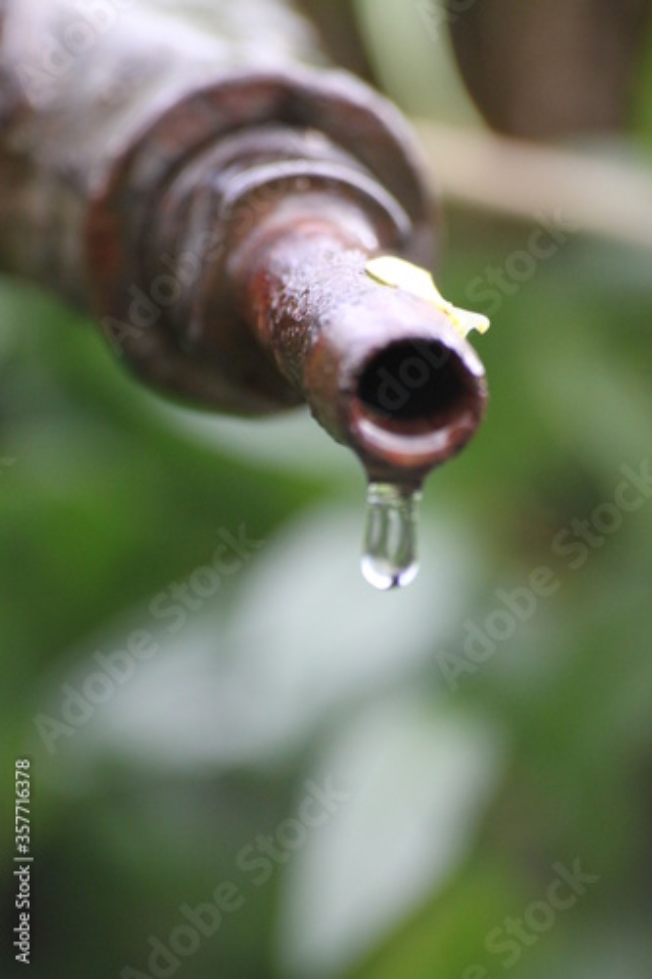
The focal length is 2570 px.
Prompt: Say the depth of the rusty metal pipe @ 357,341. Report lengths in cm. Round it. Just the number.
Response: 20

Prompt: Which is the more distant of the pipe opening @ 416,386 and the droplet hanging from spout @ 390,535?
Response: droplet hanging from spout

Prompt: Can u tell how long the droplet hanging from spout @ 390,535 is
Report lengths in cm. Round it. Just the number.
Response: 1

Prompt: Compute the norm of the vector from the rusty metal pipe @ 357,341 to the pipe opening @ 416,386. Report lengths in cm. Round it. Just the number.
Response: 1

